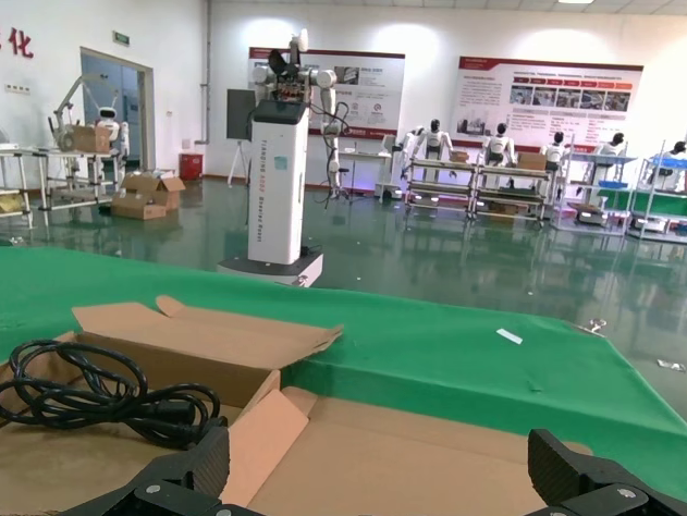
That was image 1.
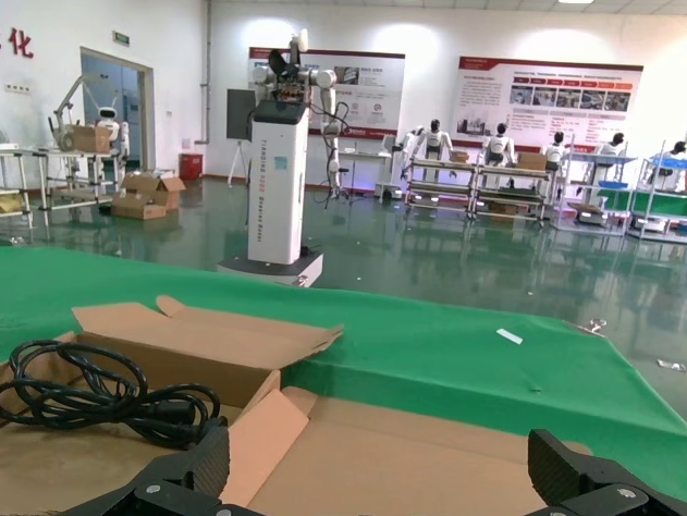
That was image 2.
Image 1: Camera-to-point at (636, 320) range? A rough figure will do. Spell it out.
Nine feet
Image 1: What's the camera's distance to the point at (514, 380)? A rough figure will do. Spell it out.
Two feet
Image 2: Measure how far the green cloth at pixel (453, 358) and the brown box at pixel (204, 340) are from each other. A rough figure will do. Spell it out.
One foot
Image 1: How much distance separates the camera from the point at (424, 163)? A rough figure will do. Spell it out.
Nineteen feet
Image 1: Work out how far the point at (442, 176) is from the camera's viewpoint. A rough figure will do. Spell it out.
Twenty feet
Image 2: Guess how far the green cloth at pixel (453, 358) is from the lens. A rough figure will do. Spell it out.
Two feet
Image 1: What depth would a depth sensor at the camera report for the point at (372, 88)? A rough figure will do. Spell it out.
Twenty-one feet
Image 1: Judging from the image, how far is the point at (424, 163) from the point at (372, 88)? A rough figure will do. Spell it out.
Five feet
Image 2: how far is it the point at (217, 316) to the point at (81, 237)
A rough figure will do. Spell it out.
Thirteen feet
